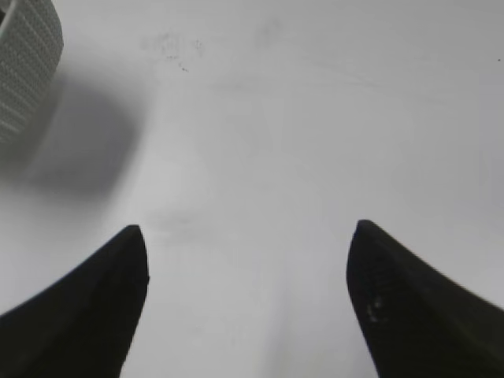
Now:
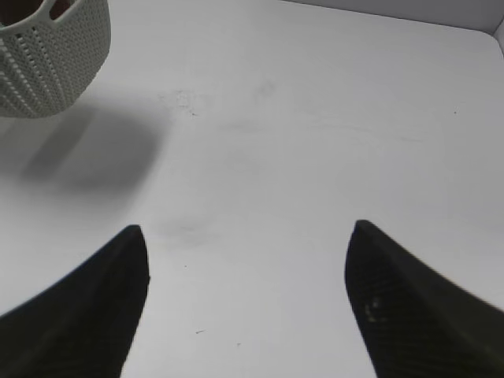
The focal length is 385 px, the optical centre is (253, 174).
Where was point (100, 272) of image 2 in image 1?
on the gripper
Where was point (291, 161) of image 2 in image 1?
[293, 137]
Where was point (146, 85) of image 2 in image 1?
[126, 25]
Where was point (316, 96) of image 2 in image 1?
[331, 39]
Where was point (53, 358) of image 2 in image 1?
on the gripper
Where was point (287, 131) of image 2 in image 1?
[291, 93]
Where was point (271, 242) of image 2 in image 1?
[266, 238]
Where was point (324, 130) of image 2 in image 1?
[335, 91]
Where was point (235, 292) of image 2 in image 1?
[229, 293]
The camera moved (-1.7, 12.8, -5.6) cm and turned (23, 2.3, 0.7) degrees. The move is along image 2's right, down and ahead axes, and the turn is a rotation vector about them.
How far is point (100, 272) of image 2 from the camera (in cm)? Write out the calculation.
In image 1: it moves with the camera, so can't triangulate
Depth ~ 8.8 cm
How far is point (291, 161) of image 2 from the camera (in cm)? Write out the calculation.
In image 1: (293, 137)
Lens distortion: small
With the camera's turn undone = (293, 137) rotated by (-23, -2.3, -0.7) degrees = (279, 295)
Disparity in y = 295 - 161 = 134 px
Pixels from centre = 295 - 174 = 121 px
Depth = (focal length * move down - pixels from centre * move ahead) / disparity = (385 * 12.8 - 121 * (-5.6)) / 134 = (4928 - (-677.6)) / 134 = 5605.6 / 134 = 41.8 cm
